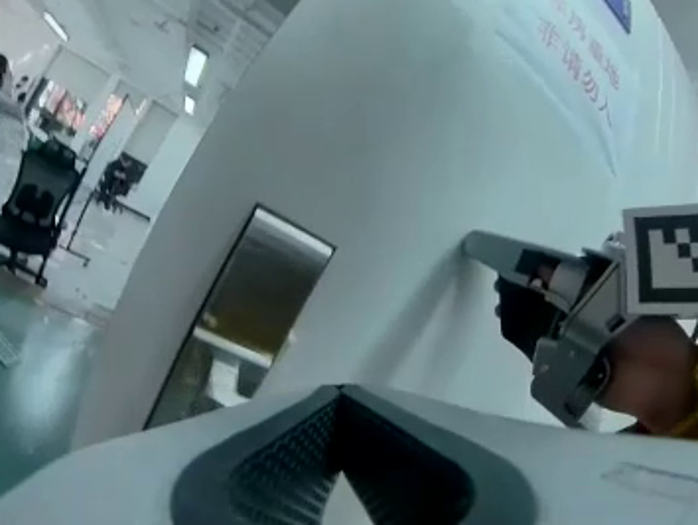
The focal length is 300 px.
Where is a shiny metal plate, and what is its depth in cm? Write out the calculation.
Position in the image: (255, 312)
Edge pixels: (197, 311), (277, 354)
Span in pixels = sqrt((277 - 197)^2 + (354 - 311)^2) = 91 px
Real span: about 6.8 cm
Distance from the camera = focal length * real span / span in pixels = 300 * 6.8 / 91 = 22.4 cm
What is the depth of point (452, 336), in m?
0.269
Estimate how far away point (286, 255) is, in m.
0.214
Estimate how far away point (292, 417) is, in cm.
8.5
